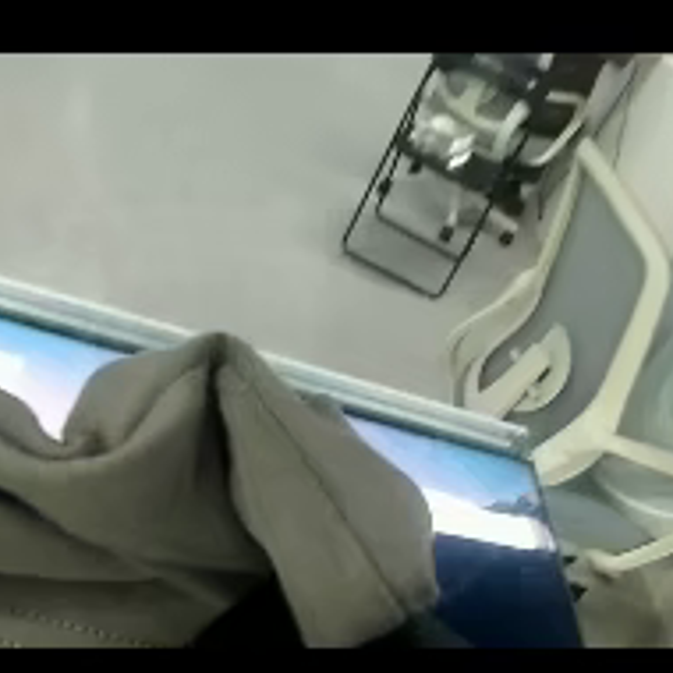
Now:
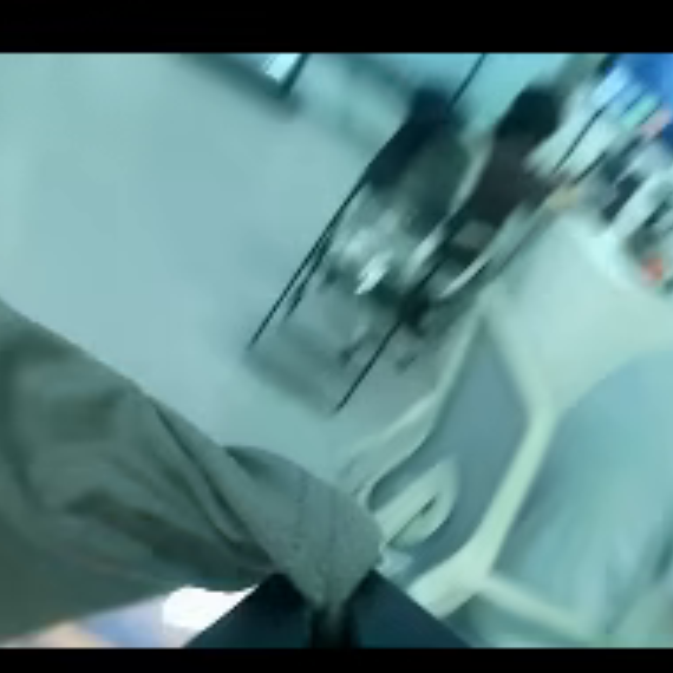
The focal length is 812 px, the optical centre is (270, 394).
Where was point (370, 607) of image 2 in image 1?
on the gripper
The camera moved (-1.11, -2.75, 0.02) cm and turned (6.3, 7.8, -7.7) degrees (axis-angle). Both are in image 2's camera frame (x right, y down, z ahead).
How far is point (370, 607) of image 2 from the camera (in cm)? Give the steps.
In image 1: it moves with the camera, so can't triangulate
Depth by eye ≈ 13.2 cm
